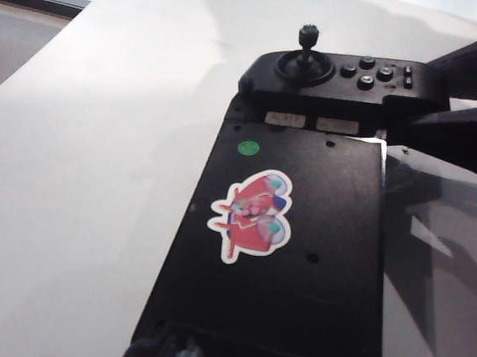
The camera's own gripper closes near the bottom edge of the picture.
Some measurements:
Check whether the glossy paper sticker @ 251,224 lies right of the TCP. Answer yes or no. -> Yes.
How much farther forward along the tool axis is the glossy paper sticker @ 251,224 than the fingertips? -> Roughly 6.6cm ahead of the tips.
